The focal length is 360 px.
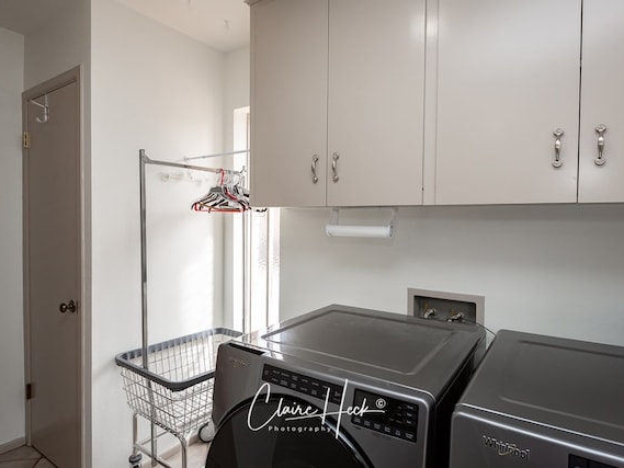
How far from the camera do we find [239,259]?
2452 millimetres

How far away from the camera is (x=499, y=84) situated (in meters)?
0.97

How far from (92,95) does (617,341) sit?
2.39 meters

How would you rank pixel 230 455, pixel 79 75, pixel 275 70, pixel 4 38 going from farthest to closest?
1. pixel 4 38
2. pixel 79 75
3. pixel 275 70
4. pixel 230 455

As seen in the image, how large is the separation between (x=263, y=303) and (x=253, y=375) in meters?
1.45

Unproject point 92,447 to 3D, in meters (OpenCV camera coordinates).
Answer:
(-1.12, 1.09, 1.86)

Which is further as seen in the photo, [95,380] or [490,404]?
[95,380]

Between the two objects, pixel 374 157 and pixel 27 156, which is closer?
pixel 374 157

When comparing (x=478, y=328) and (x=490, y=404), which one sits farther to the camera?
(x=478, y=328)

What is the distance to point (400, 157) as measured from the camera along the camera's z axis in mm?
1141

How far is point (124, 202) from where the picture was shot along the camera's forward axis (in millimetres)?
1974

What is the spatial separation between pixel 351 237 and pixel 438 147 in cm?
60

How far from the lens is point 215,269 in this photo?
8.12 ft

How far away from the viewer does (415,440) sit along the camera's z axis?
0.69 m

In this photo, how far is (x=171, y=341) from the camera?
2133mm

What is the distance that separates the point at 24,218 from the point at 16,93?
0.79m

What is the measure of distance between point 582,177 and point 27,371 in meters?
3.13

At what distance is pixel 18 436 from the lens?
2389mm

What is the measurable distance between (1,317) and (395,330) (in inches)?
99.0

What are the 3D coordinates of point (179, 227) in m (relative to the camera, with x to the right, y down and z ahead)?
(-0.82, -0.04, 2.25)

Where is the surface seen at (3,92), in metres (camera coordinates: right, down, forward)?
(-1.91, -0.88, 2.27)

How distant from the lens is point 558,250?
3.79 ft

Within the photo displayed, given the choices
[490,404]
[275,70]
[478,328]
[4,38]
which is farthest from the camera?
[4,38]
